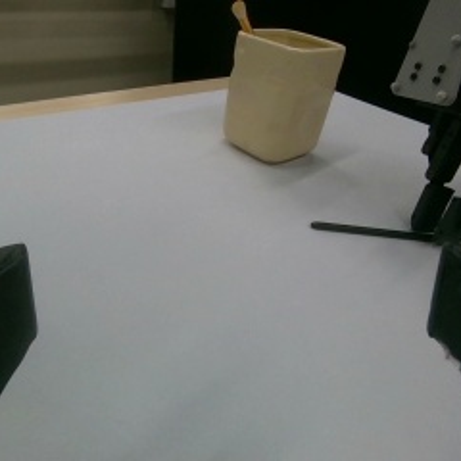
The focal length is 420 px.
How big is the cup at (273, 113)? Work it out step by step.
Physical size ≈ 14.0 cm
Edges: (262, 161), (294, 30)
Size in pixels = sqrt((294 - 262)^2 + (161 - 30)^2) = 135 px
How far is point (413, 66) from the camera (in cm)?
27.4
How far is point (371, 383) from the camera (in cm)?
21.5
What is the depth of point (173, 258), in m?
0.278
